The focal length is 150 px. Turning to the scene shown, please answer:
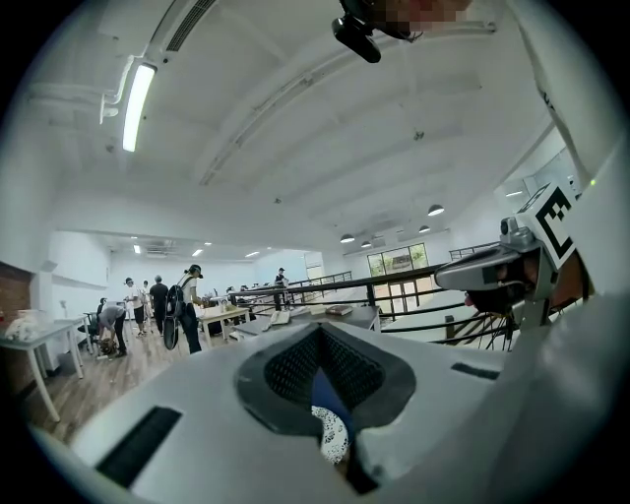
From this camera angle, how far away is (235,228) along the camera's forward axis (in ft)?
11.010

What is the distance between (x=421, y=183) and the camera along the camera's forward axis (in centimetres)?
415.2

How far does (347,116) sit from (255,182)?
2620 millimetres

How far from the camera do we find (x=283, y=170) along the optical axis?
327.3 cm

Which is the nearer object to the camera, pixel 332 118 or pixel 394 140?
pixel 332 118

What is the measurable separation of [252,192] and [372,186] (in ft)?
11.939

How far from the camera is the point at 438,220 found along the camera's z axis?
618.5 centimetres

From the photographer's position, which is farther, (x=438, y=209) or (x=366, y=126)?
(x=438, y=209)

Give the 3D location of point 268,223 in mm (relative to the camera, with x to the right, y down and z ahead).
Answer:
(-1424, -776, 4271)

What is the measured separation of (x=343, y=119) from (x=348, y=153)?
2.993 ft

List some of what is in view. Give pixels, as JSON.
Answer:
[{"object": "cushion", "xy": [333, 433]}]

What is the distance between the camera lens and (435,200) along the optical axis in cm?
494.8

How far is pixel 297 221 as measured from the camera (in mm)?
5430

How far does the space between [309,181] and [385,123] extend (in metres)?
2.318

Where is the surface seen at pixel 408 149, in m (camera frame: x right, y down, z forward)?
(2.204, -2.425, 2.825)

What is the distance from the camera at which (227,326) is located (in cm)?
354.8

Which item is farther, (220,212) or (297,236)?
(297,236)

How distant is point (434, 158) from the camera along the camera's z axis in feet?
10.050
